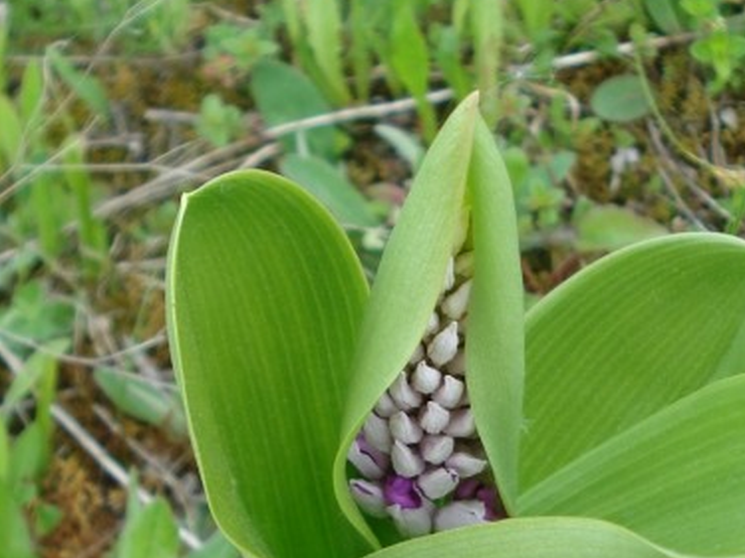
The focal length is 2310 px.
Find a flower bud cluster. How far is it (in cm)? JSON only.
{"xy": [428, 431], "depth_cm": 52.0}
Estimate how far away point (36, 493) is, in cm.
77.0
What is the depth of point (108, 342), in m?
0.793
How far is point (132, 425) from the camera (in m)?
0.783
